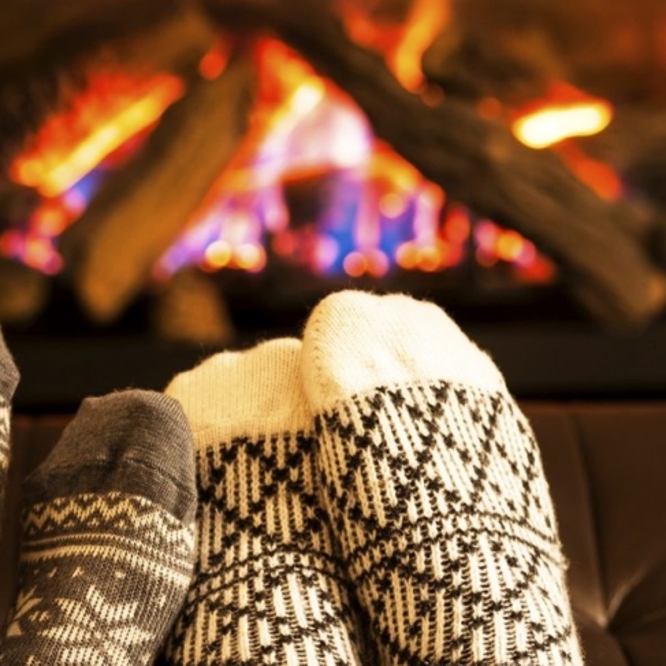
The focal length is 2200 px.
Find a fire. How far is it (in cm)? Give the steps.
Location: (312, 163)
Edge pixels: (12, 167), (613, 172)
Size in pixels = sqrt((613 - 12)^2 + (172 - 167)^2) = 601 px
Actual size ≈ 55.9 cm
Distance from the camera = focal length * actual size / size in pixels = 2200 * 55.9 / 601 = 204.6 cm
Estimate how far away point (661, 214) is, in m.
2.066
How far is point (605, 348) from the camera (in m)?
2.022
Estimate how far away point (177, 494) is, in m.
1.411
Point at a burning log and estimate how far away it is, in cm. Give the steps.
Location: (155, 194)
Edge pixels: (82, 305), (246, 69)
Size in pixels = sqrt((246 - 82)^2 + (305 - 69)^2) = 287 px
Actual size ≈ 25.9 cm
Distance from the camera = focal length * actual size / size in pixels = 2200 * 25.9 / 287 = 198.5 cm
